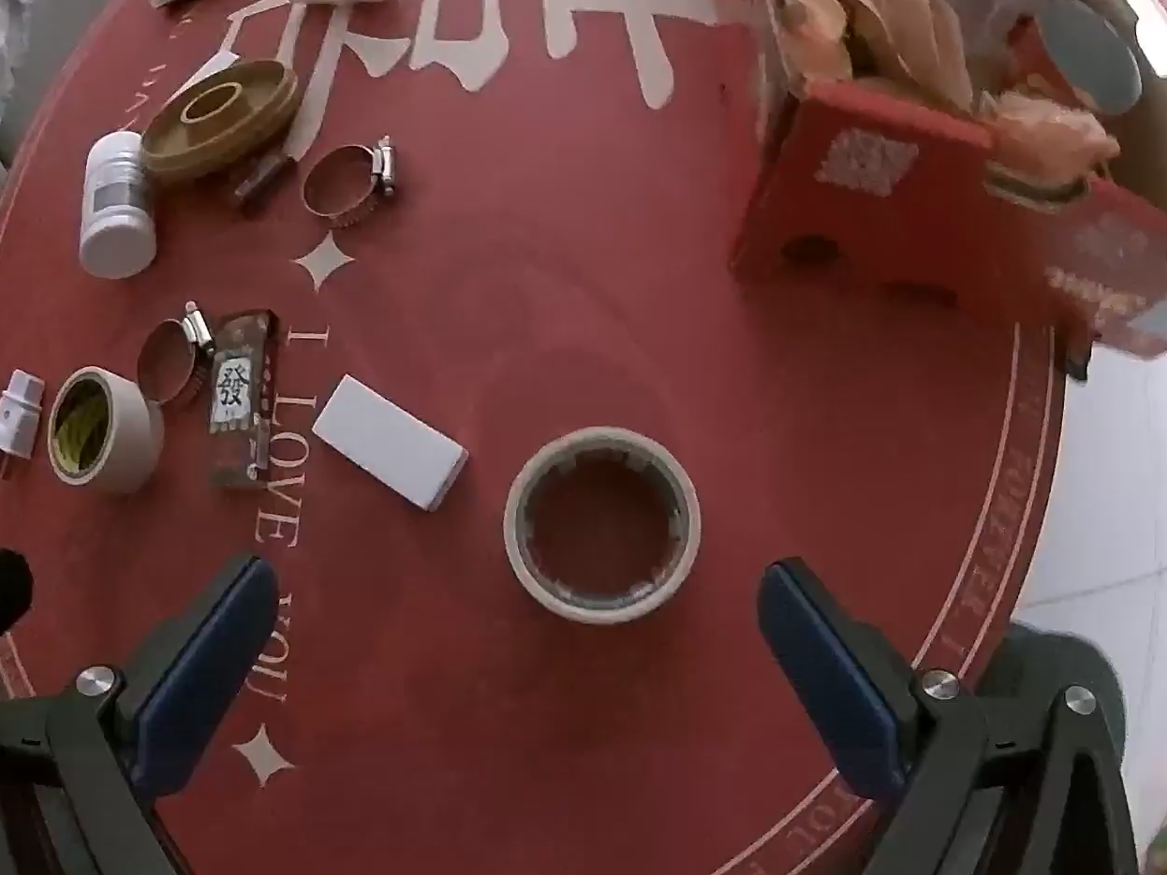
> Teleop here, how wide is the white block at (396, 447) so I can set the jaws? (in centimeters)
2.3 cm
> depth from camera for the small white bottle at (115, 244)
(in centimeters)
Approximately 20.7 cm.
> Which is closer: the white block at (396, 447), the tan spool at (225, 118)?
I'd say the white block.
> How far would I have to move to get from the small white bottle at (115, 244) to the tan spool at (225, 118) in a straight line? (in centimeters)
I get 7.7 cm.
